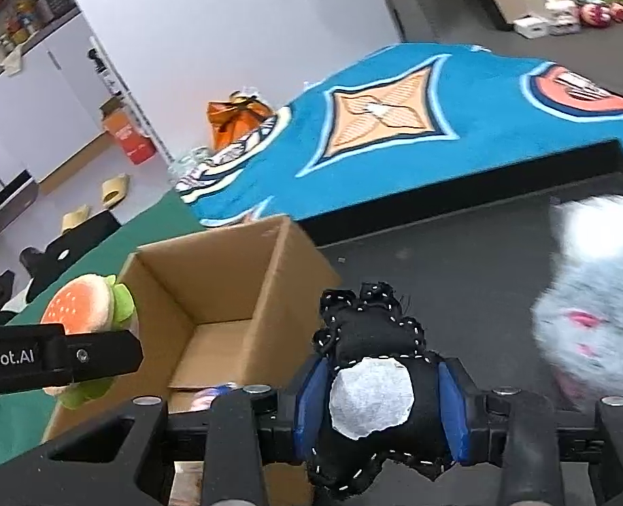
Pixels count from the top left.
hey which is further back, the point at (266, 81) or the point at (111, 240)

point at (266, 81)

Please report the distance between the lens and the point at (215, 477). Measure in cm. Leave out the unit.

6.7

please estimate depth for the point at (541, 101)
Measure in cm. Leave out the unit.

45.1

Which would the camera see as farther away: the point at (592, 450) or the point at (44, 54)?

point at (44, 54)

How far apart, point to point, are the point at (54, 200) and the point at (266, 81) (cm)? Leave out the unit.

152.3

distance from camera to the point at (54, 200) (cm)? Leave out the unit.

247.4

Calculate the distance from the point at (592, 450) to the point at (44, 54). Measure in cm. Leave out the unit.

283.3

